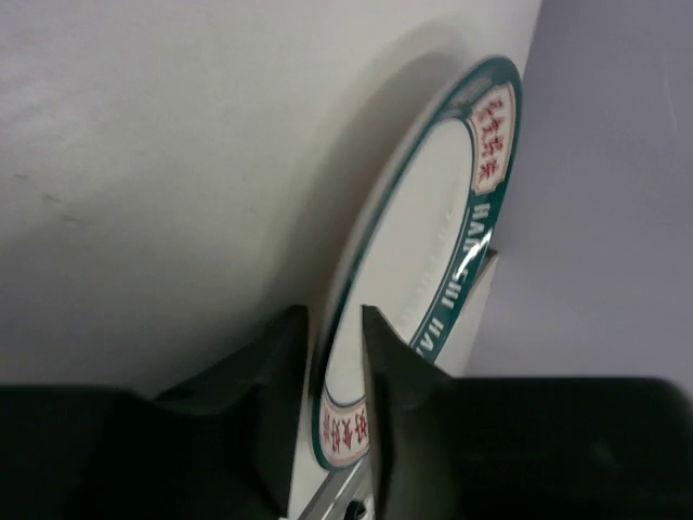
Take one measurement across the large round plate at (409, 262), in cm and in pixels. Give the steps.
Physical span ≈ 18.6 cm
Opposite edges: (328, 468), (492, 57)
Apparent span = √((492 − 328)² + (468 − 57)²) = 443 px
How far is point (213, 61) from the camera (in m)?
0.07
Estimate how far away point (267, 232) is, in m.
0.11
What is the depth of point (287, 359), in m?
0.11
